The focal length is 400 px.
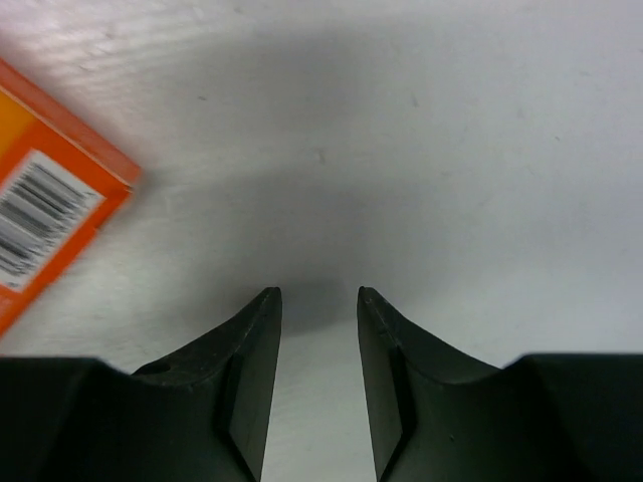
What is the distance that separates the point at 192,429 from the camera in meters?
0.056

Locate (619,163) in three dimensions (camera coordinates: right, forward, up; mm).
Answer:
(131, 170, 33)

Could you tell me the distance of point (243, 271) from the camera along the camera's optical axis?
0.143m

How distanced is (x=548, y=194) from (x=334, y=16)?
114 millimetres

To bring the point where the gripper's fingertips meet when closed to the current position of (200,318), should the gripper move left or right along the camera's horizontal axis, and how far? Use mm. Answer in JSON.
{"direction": "left", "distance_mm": 41}

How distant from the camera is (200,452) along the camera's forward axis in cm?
6.2

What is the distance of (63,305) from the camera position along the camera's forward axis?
13.1 centimetres

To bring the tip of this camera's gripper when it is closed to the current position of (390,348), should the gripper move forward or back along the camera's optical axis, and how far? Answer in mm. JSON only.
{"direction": "back", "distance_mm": 65}

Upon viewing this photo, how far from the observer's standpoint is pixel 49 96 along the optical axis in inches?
4.26

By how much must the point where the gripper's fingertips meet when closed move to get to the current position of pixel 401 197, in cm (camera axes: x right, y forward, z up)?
(3.4, 0.0, 3.5)

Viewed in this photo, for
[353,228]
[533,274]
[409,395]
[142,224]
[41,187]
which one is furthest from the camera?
[533,274]

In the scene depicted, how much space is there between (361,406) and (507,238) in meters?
0.099

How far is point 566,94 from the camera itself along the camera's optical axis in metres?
0.152

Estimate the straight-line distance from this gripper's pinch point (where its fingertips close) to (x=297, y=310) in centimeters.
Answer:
1.2

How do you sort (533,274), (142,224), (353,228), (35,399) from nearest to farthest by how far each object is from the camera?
(35,399) → (142,224) → (353,228) → (533,274)

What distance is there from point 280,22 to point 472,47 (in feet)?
0.221

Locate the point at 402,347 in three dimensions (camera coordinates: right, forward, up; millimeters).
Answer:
(18, 85, -23)

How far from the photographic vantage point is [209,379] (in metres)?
0.064

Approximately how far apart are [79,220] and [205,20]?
0.218 feet

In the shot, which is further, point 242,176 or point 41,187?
point 242,176

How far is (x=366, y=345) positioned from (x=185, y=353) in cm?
5.2

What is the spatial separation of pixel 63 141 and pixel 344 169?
0.275 ft

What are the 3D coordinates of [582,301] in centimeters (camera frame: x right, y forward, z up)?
(13.1, 19.4, -3.1)

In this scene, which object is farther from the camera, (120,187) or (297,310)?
(297,310)

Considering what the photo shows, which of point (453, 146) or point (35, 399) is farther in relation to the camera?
point (453, 146)

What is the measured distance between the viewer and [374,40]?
127 mm

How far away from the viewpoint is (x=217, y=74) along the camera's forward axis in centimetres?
11.9
